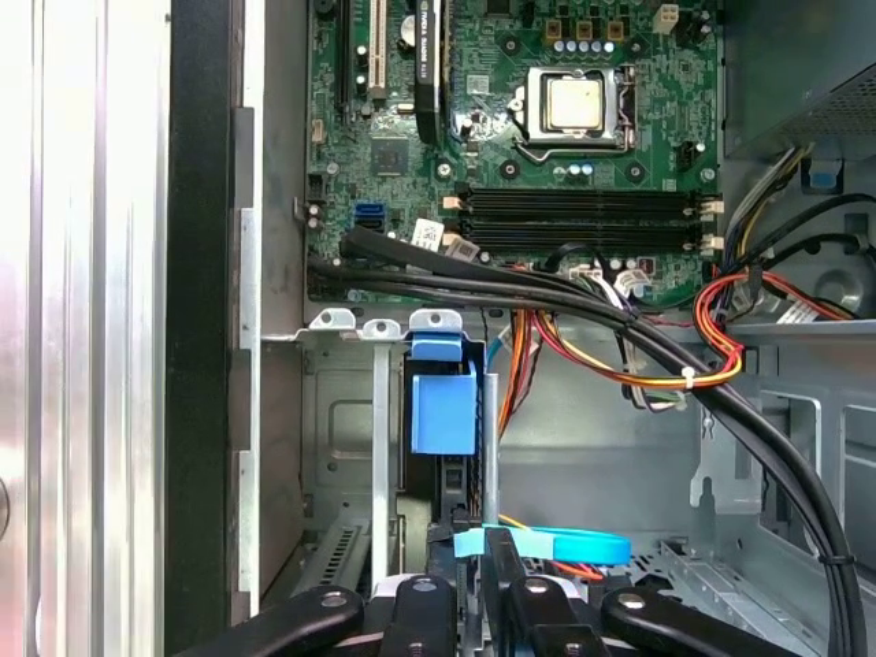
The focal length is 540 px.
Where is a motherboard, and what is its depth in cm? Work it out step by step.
Pixel: (487, 130)
Edge pixels: (310, 151), (717, 151)
Size in the image = 717 - 310 = 407 px
Real size ≈ 24.6 cm
Distance = focal length * real size / size in the image = 540 * 24.6 / 407 = 32.6 cm
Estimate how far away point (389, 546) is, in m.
0.186
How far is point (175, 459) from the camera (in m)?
0.163
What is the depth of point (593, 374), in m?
0.341
